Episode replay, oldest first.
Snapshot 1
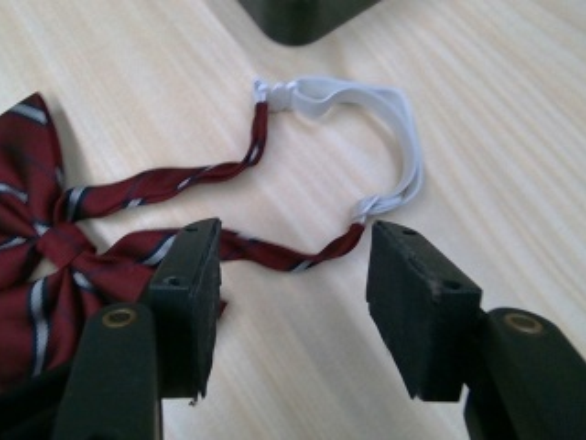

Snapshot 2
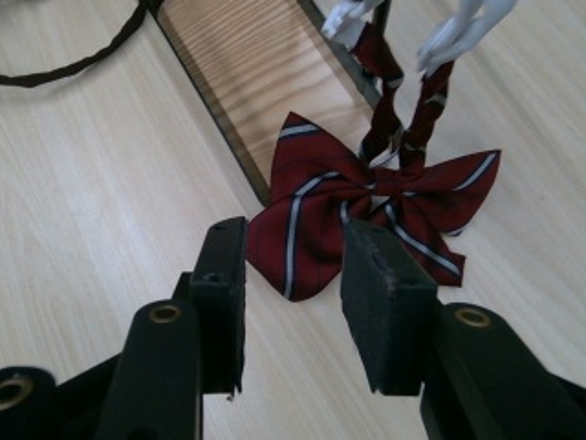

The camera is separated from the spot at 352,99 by 27.5 cm.
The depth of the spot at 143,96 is 29.0 cm.
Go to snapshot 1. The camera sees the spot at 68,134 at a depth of 16.6 cm.
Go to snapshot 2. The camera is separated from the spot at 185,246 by 26.9 cm.
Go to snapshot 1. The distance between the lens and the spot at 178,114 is 17.3 cm.
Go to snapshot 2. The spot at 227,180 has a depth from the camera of 27.7 cm.
